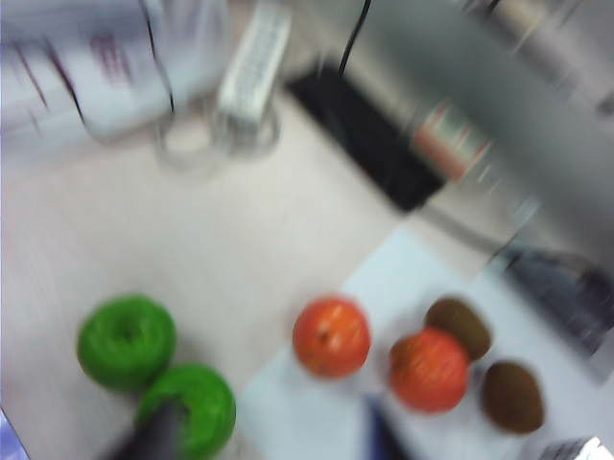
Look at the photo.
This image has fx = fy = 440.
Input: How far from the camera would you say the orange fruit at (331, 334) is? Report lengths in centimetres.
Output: approximately 38.6 cm
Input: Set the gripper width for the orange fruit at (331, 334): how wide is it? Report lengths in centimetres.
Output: approximately 7.2 cm
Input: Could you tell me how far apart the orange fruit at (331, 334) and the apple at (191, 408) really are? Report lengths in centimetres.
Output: approximately 12.8 cm
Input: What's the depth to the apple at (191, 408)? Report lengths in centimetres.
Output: approximately 33.1 cm
